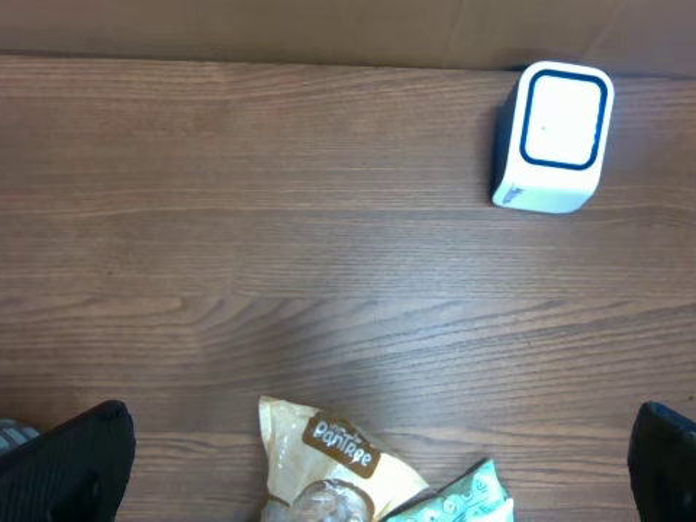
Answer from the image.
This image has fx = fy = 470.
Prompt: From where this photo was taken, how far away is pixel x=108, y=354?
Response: 45.2 cm

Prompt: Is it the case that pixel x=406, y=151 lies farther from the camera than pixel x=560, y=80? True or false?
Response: true

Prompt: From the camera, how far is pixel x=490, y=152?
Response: 49.2 cm

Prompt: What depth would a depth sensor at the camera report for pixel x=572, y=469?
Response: 42.8 cm

